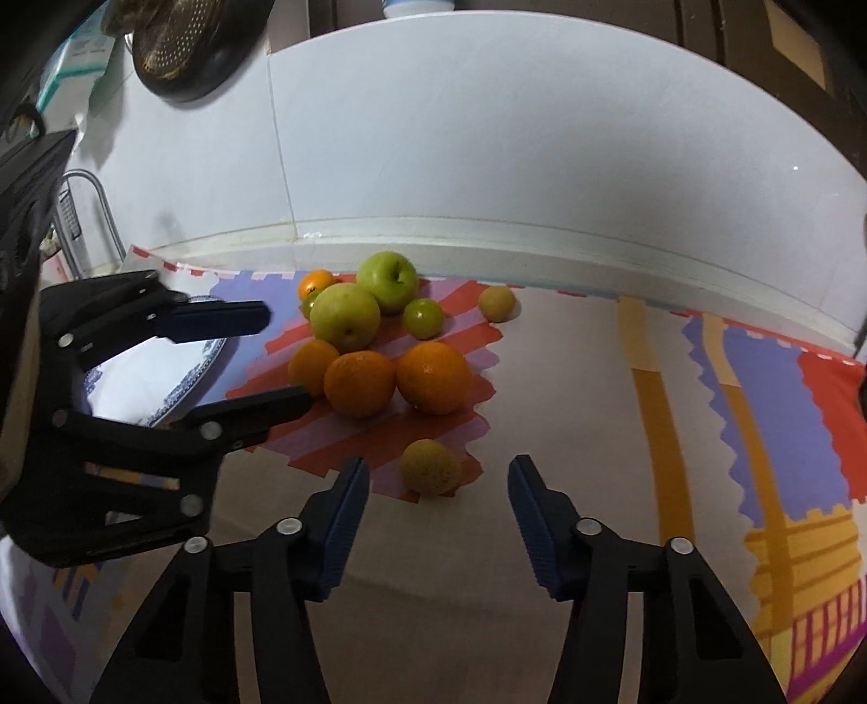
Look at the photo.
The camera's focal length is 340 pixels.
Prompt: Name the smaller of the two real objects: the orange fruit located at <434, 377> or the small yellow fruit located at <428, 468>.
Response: the small yellow fruit

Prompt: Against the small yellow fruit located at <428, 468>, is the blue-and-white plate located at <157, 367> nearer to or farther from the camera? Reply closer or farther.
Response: farther

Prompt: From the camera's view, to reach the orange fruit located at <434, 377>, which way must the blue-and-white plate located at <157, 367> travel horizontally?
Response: right

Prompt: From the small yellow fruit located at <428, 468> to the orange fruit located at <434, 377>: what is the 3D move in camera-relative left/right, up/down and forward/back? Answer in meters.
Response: right by 0.002 m; up by 0.040 m; forward by 0.023 m

